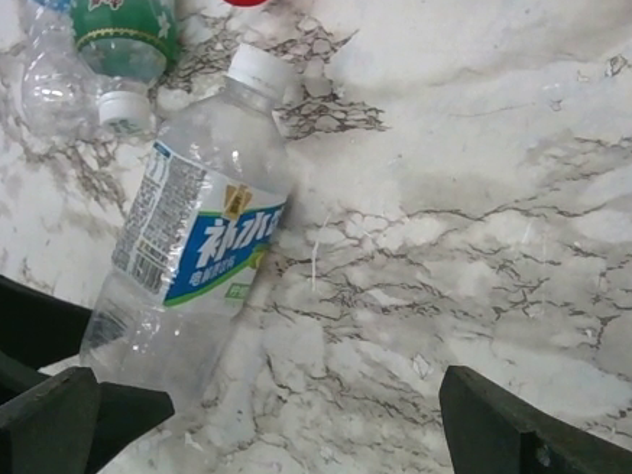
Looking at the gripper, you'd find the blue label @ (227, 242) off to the left in this shot.
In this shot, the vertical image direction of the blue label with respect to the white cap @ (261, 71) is down.
